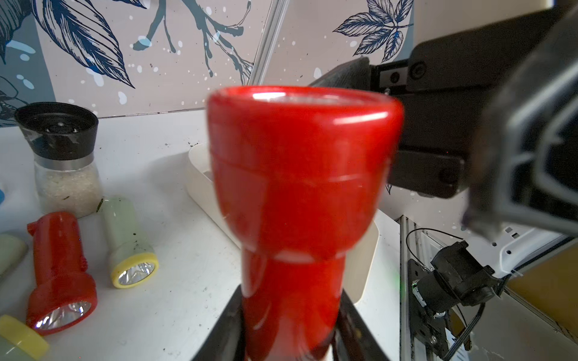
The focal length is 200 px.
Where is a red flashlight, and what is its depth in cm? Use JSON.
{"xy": [63, 297], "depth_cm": 18.4}
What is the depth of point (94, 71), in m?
0.416
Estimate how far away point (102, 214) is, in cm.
26.9
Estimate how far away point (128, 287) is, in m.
0.241
